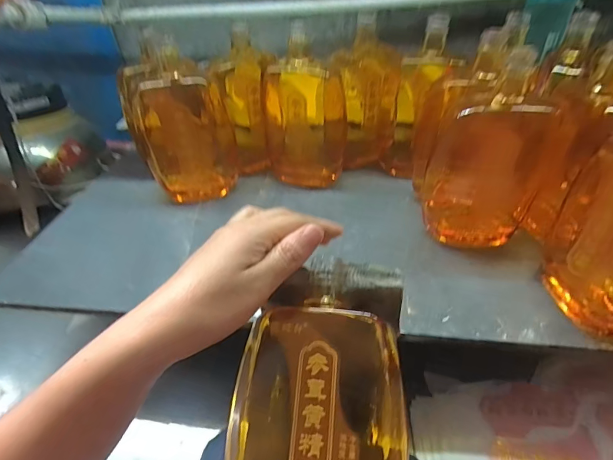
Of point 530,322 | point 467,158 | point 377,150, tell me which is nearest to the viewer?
point 530,322

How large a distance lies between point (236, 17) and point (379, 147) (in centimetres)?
41.2

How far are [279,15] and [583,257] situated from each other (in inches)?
26.31

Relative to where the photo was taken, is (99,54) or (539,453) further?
(99,54)

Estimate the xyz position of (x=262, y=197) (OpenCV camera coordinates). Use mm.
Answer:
(-62, -47, 541)

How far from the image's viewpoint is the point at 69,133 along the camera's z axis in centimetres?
79.7

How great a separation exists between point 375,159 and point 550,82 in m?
0.232

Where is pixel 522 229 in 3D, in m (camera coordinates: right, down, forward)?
(0.250, 0.000, 0.441)

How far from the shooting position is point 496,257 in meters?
0.423

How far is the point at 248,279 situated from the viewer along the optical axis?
0.753 ft

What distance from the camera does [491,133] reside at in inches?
14.31

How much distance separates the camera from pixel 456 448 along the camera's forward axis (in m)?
0.381

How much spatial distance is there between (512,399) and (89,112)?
3.664ft

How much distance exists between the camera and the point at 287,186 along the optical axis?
1.830 ft

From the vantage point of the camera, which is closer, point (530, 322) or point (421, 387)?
point (530, 322)

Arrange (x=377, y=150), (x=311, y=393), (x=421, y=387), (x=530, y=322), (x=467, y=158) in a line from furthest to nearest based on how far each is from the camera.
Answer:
(x=377, y=150)
(x=421, y=387)
(x=467, y=158)
(x=530, y=322)
(x=311, y=393)

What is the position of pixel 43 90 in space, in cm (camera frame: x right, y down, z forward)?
(-50.8, -26.9, 73.4)

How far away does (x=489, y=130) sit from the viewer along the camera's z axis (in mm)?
363

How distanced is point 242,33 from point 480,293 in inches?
16.38

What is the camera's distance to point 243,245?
23.8cm

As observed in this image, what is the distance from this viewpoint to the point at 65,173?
76.5 cm

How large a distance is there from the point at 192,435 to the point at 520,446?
341mm
